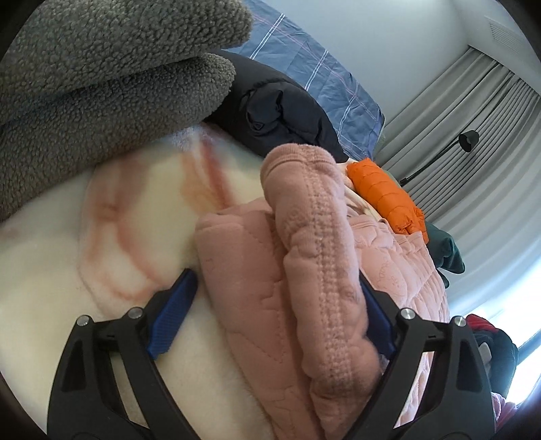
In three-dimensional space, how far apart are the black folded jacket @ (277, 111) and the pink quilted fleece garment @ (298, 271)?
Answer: roughly 16.5 centimeters
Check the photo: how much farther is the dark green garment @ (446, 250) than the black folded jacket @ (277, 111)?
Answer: roughly 28.7 centimeters
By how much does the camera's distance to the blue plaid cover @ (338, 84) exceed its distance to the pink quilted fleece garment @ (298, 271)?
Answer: roughly 87.1 centimeters
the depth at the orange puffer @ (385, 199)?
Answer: roughly 51.2 centimeters
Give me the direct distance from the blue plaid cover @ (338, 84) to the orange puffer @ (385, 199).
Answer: roughly 80.6 centimeters
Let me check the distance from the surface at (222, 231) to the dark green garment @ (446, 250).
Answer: roughly 70.3 centimeters
